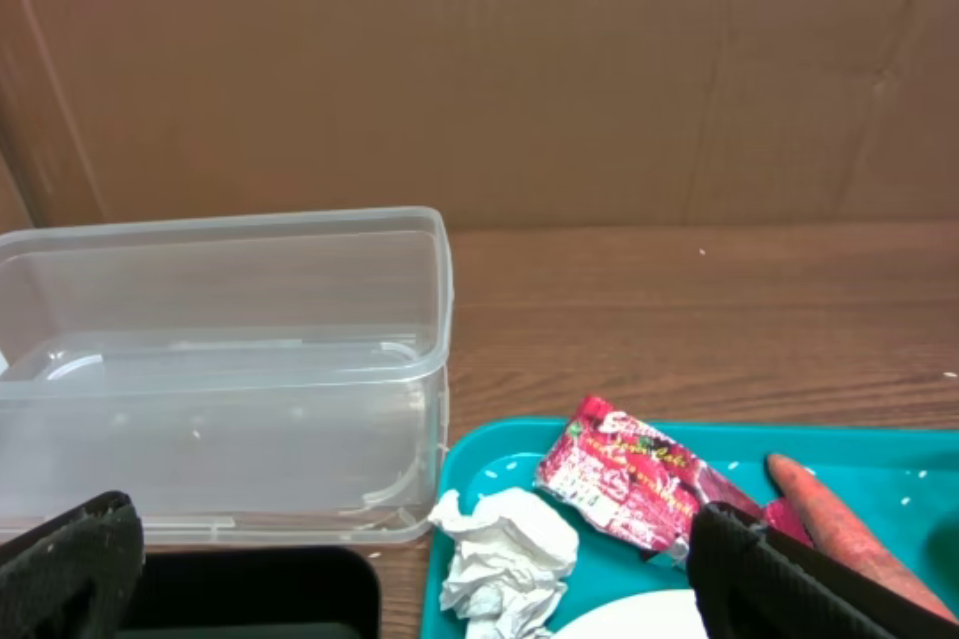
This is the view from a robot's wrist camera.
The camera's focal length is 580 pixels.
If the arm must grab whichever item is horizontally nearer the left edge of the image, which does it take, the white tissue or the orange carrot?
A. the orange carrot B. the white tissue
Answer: B.
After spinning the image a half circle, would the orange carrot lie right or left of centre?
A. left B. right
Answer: A.
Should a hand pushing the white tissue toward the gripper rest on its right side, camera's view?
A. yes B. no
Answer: A.
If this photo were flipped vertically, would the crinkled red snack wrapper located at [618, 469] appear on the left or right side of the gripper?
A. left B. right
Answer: B.
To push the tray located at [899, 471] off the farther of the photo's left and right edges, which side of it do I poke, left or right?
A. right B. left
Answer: A.
